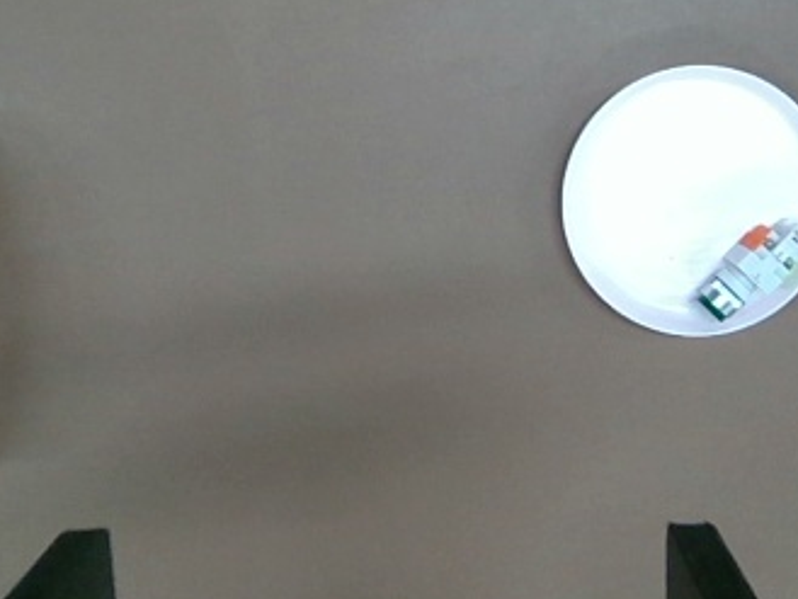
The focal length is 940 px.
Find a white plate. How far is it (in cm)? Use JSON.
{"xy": [697, 156], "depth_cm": 64.4}
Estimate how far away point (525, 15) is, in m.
0.648
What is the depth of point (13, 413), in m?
0.686
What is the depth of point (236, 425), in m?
0.681
